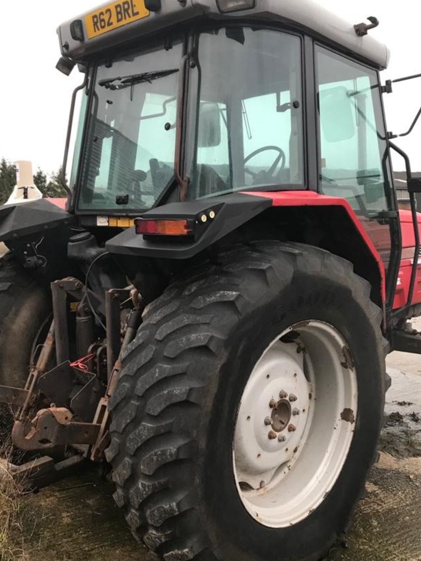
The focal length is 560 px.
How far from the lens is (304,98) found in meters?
2.75

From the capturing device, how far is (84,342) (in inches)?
110

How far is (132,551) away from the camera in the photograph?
8.24 ft

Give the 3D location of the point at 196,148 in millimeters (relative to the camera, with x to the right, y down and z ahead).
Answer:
(-62, -580, 2470)

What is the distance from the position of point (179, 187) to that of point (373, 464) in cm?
160

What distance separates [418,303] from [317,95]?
85.3 inches

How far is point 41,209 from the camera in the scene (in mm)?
3086

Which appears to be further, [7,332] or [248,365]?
[7,332]

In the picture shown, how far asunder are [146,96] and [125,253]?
1089 mm

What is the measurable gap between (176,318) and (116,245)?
0.38m

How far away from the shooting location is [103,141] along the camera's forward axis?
307cm

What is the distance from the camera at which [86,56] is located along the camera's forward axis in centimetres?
304

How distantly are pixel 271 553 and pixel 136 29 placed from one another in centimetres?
234

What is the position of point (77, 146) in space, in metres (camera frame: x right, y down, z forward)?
(-0.75, -0.76, 3.19)

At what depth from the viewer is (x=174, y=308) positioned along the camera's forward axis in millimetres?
2047

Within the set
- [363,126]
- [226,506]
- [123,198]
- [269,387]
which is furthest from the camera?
[363,126]

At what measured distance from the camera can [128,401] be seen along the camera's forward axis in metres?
1.96

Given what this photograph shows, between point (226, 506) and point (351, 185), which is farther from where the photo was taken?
point (351, 185)

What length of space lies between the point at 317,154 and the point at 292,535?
1.75 m

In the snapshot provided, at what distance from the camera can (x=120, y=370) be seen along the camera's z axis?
2135mm

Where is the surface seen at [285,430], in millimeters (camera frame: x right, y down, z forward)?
(331, 658, 2463)

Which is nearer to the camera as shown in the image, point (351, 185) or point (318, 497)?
point (318, 497)

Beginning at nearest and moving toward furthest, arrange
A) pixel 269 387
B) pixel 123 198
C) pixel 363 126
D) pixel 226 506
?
pixel 226 506
pixel 269 387
pixel 123 198
pixel 363 126
